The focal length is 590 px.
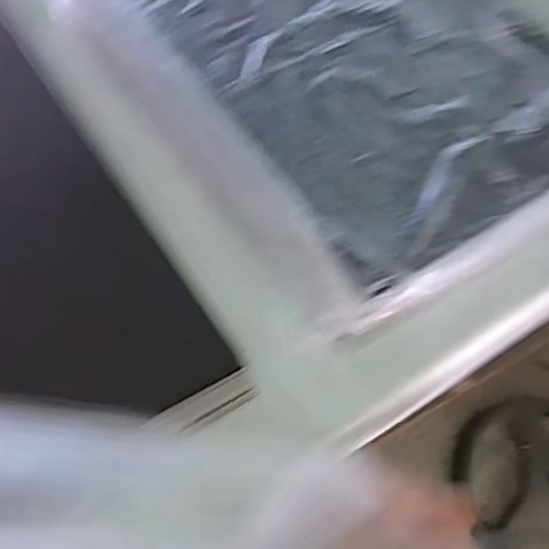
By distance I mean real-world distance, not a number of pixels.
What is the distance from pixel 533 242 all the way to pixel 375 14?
28.6cm

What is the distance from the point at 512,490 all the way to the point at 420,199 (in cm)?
108.1

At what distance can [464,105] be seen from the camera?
1.902 feet

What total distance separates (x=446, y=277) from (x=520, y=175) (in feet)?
0.404

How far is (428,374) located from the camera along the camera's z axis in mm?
504

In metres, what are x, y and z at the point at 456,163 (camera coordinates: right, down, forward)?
(0.160, -0.097, 0.542)

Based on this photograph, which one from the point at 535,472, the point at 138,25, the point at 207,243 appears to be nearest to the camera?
the point at 207,243

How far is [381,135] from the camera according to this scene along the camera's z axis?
1.817ft

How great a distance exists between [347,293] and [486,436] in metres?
1.162

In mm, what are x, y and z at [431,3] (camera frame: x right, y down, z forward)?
(162, -281, 650)

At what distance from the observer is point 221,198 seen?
516 millimetres

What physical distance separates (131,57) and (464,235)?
1.165ft

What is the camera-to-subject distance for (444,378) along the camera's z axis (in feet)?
1.715

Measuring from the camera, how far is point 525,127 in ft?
1.839

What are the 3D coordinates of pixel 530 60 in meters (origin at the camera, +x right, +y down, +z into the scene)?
(0.249, -0.208, 0.610)

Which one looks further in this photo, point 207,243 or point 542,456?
point 542,456

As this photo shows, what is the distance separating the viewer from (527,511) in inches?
48.93

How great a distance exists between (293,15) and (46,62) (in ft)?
0.838

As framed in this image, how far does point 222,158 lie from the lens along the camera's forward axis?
527 mm

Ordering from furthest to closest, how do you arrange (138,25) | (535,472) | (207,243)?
1. (535,472)
2. (138,25)
3. (207,243)

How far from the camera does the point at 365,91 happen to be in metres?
0.583

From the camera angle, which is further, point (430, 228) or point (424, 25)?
point (424, 25)

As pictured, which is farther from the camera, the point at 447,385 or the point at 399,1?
the point at 399,1
